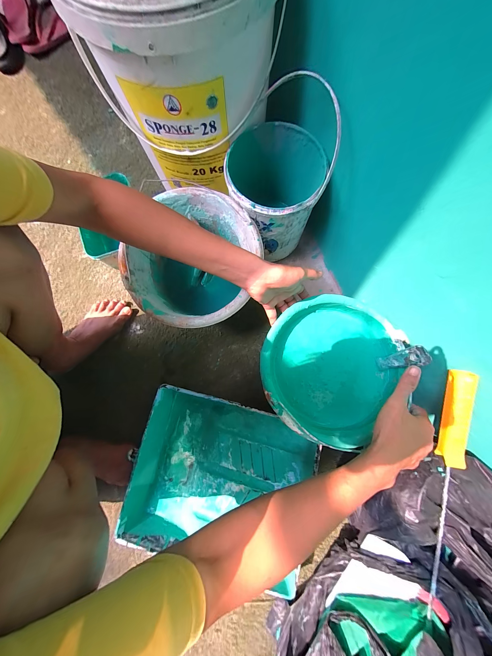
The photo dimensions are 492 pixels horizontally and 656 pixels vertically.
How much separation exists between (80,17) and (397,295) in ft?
1.810

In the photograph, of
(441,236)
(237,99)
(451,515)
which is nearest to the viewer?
(441,236)

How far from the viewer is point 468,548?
0.312m

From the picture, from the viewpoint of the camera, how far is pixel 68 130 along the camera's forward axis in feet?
2.164

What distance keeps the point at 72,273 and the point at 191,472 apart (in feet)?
1.919

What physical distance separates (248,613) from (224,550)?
38.7cm

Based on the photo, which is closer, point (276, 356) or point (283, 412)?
point (283, 412)

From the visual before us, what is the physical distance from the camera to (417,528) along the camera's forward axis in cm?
30.9

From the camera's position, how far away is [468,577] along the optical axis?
35.8 cm

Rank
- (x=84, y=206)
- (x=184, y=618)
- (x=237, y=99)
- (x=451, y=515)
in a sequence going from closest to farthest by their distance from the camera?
(x=184, y=618) < (x=84, y=206) < (x=451, y=515) < (x=237, y=99)

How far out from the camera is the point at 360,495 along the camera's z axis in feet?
0.795

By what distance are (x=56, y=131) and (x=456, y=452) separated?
1.257 metres

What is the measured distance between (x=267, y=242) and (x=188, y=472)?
522mm

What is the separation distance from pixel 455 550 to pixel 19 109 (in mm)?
1531

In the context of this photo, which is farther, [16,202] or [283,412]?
[283,412]

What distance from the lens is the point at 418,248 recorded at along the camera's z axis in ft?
0.977

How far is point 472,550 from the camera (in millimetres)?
309

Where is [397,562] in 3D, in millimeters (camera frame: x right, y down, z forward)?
(246, 380, 348)

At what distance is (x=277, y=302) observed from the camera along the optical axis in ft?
1.207

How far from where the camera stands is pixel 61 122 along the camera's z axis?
66.0 cm

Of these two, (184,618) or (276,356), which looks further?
(276,356)

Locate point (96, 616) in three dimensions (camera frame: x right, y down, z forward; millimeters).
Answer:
(-103, 199, 149)

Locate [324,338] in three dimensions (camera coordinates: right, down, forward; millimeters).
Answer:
(146, 20, 401)
